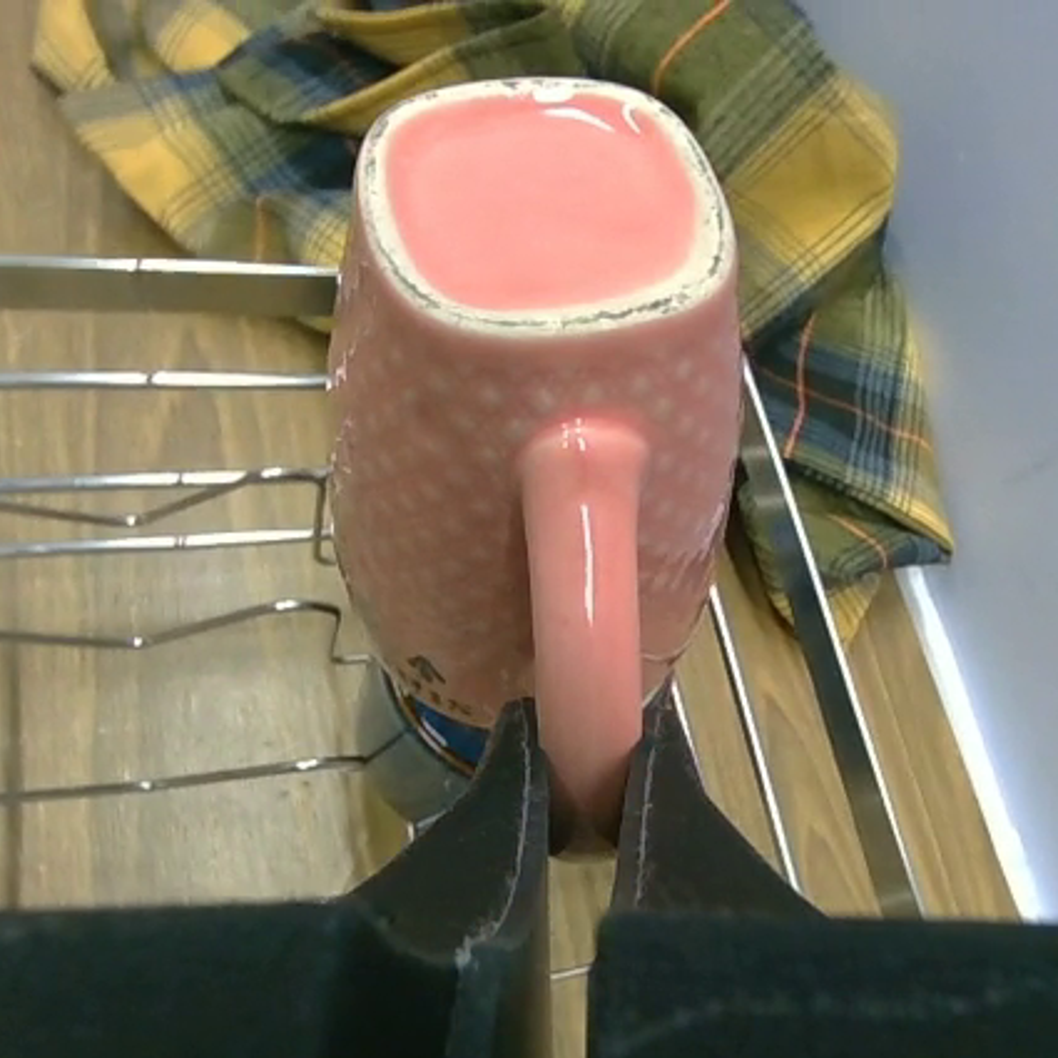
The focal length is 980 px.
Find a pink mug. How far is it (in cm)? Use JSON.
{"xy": [538, 334], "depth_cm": 10.4}
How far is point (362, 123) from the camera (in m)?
0.315
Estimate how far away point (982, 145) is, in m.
0.324
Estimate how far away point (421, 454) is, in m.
0.117
